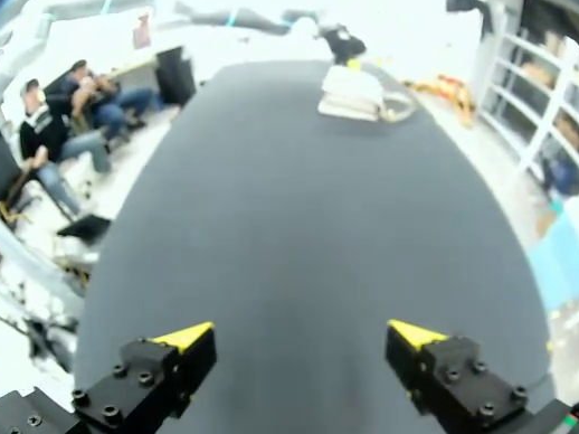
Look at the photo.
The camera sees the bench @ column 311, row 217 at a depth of thirty-one centimetres.
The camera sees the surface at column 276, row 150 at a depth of forty centimetres.
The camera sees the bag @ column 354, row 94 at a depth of forty-seven centimetres.
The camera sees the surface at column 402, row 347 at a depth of eight centimetres.
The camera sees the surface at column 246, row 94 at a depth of sixty centimetres.
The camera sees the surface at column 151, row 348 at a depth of seven centimetres.
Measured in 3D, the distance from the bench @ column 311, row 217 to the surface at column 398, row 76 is three hundred thirteen centimetres.
